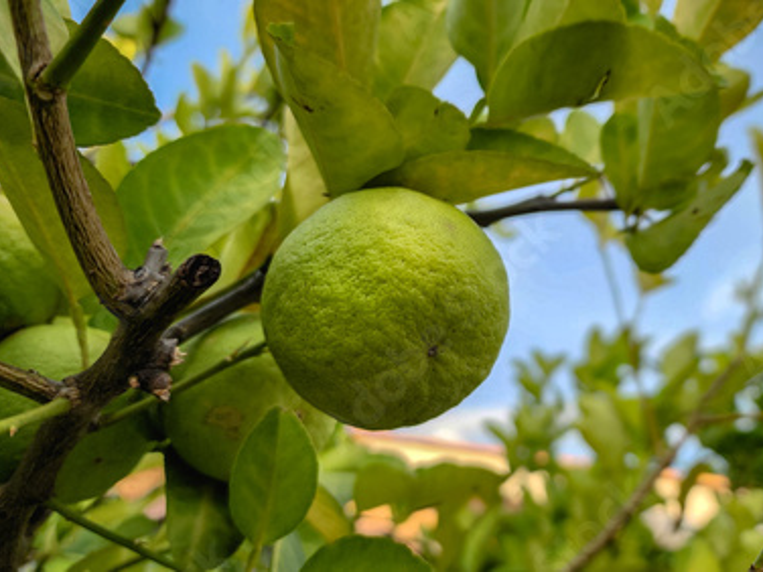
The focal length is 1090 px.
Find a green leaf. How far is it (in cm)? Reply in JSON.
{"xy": [591, 69], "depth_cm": 31.0}
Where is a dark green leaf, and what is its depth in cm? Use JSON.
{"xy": [488, 167], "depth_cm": 29.6}
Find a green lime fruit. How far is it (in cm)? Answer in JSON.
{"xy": [386, 307], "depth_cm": 27.4}
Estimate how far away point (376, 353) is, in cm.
27.2
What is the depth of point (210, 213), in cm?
33.6
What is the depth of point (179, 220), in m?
0.334
